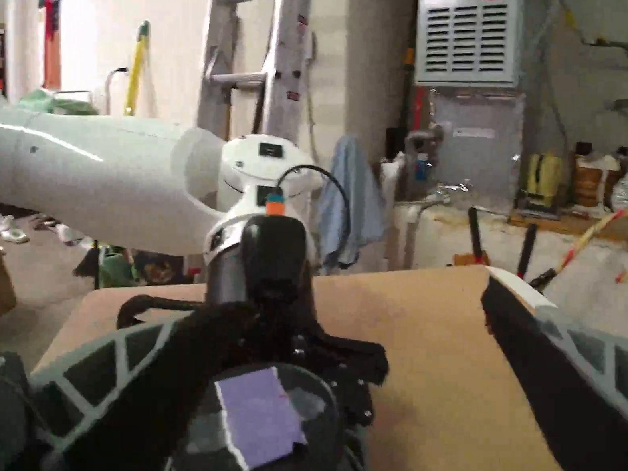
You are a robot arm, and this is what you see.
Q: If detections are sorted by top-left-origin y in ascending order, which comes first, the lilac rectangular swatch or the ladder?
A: The ladder.
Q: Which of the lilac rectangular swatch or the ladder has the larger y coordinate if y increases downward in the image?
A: The lilac rectangular swatch.
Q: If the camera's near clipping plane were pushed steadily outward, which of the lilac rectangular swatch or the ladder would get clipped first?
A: The lilac rectangular swatch.
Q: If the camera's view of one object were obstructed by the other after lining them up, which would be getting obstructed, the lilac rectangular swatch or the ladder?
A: The ladder.
